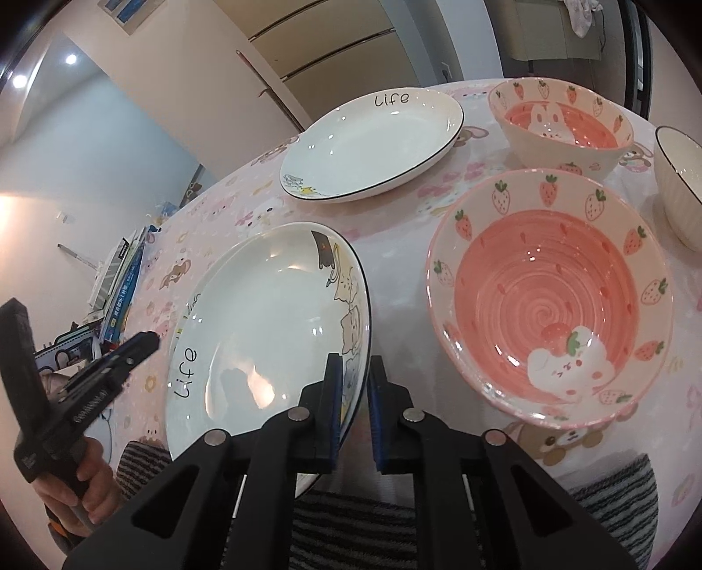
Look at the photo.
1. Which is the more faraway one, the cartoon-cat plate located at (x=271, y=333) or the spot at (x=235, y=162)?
The farther one is the spot at (x=235, y=162).
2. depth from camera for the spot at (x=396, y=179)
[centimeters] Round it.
The depth is 19 centimeters.
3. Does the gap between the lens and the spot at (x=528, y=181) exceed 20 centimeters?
Nope.
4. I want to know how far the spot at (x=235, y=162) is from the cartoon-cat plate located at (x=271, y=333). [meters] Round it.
The distance is about 1.86 meters.
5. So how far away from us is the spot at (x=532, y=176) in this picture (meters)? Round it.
Close to 0.11 meters.
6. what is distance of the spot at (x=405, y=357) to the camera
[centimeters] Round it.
16 centimeters.
